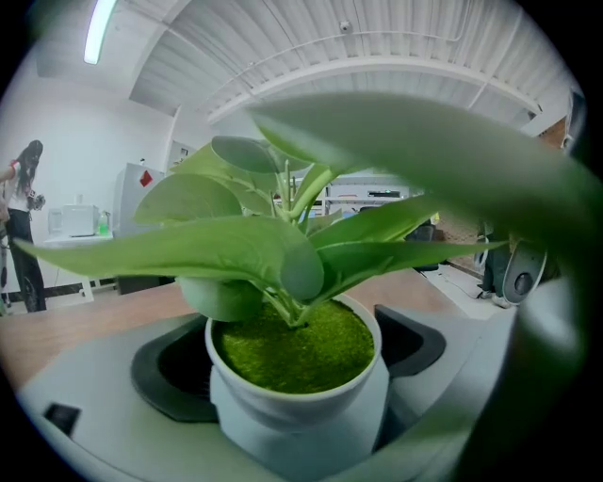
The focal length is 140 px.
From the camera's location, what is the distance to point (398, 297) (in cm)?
25.3

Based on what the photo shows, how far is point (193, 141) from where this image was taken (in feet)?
5.863

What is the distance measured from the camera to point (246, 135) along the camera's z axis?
2711 millimetres

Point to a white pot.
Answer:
(297, 400)

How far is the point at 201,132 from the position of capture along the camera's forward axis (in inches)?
73.44

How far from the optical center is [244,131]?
101.22 inches

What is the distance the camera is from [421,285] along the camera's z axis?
29.6cm

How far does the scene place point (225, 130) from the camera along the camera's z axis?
2416 millimetres

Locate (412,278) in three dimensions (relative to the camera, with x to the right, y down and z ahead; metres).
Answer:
(0.334, 0.123, 0.351)

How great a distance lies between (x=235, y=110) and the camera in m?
1.731

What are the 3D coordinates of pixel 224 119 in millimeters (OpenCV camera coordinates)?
(-1444, -2268, 2063)
